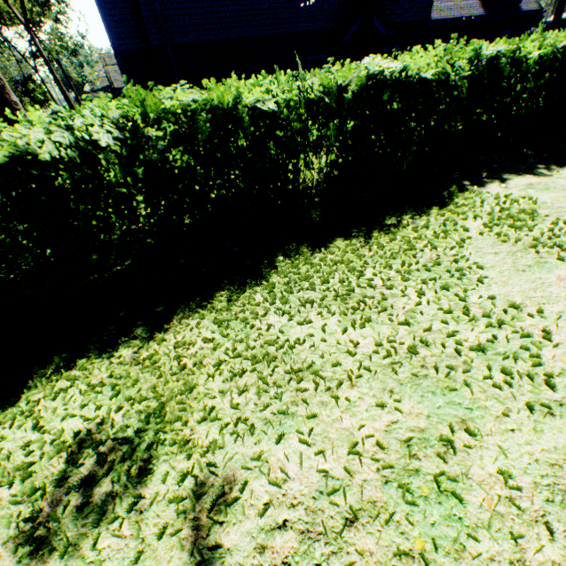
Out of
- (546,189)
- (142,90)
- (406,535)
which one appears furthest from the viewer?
(546,189)

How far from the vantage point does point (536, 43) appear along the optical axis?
8.21 m

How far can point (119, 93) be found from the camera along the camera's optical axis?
4287cm

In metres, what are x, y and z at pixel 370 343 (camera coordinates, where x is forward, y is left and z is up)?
(3.16, -0.97, -0.68)

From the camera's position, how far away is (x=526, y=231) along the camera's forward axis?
4.49 meters

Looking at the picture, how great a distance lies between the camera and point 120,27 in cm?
1080

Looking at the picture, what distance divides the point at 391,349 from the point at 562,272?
270cm

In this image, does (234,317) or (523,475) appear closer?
(523,475)

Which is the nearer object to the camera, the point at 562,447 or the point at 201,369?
the point at 562,447

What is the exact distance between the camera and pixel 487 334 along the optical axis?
10.1 ft

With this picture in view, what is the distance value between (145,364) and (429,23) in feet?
72.8

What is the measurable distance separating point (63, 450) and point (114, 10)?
1465 cm

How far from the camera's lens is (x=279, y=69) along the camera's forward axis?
13613 millimetres

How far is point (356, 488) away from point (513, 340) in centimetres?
226

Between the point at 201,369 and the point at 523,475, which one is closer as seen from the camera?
the point at 523,475

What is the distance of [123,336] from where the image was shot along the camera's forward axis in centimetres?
384

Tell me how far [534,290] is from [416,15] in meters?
19.4

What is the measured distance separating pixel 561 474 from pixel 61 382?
16.0 feet

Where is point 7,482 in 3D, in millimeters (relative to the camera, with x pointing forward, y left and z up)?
(2578, 2504, -1813)

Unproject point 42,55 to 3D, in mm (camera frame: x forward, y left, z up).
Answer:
(26412, 22394, 21124)

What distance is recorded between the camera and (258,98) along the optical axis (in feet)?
15.5

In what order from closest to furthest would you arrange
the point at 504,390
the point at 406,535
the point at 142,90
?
the point at 406,535
the point at 504,390
the point at 142,90

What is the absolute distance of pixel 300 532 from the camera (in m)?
1.99
